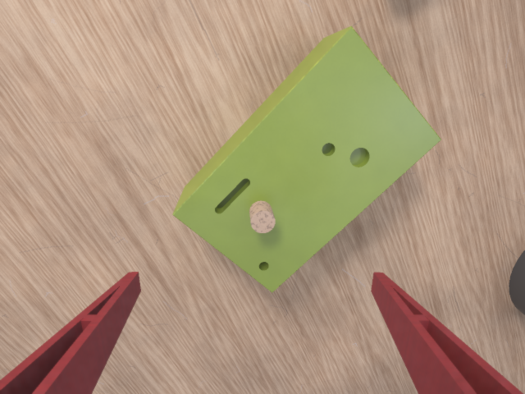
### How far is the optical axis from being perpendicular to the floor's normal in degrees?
69 degrees.

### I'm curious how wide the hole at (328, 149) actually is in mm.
6 millimetres.

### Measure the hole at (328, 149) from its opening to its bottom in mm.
5 millimetres.

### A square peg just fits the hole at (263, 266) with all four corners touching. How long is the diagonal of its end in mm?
5 millimetres.

